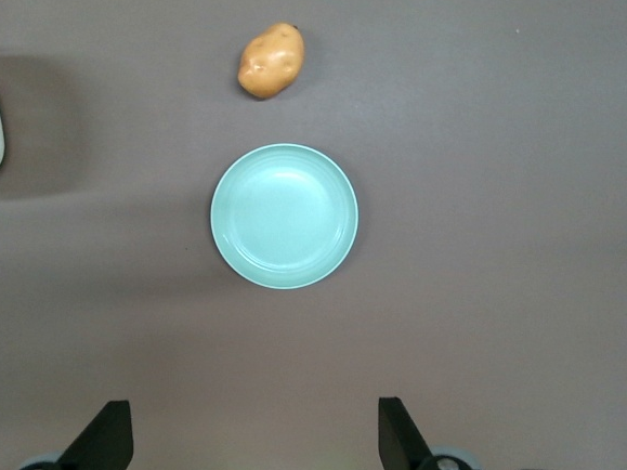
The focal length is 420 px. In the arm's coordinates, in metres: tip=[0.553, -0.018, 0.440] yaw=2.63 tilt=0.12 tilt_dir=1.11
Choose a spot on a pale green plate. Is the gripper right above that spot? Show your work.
Pale green plate: at (285, 217)
Going straight down, the gripper lands at: (277, 213)
Gap right in the image: about 0.011 m
Gap up in the image: about -0.006 m
Image right, in the arm's axes = (cos(yaw), sin(yaw)) = (cos(2.63), sin(2.63)) = (-0.872, 0.490)
Image up, in the arm's axes = (-sin(yaw), cos(yaw)) = (-0.490, -0.872)
Move = gap right * image right + gap up * image up = 0.011 * (-0.872, 0.490) + (-0.006) * (-0.490, -0.872) = (-0.007, 0.011) m
New position = tip + move = (0.553, -0.018) + (-0.007, 0.011) = (0.546, -0.007) m
Distance to move = sqrt((-0.007)^2 + 0.011^2) = 0.013 m
Lined up (within 0.02 m)? 0.013 < 0.02, so yes
